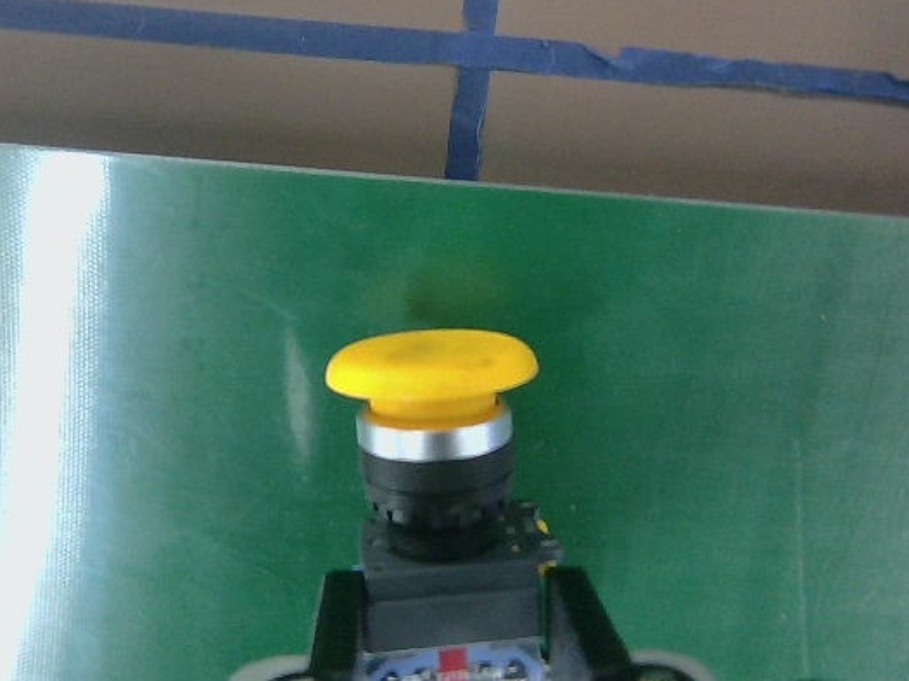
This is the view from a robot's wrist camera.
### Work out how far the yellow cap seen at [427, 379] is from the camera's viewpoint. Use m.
0.147 m

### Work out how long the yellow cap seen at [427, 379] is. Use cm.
3.9 cm

